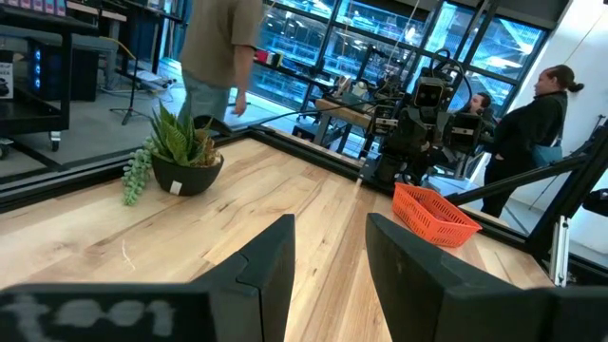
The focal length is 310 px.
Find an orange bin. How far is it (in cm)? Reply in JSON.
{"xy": [435, 219], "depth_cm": 53.0}
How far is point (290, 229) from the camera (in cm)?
9.2
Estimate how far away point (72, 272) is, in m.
0.28
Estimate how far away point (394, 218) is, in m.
0.62
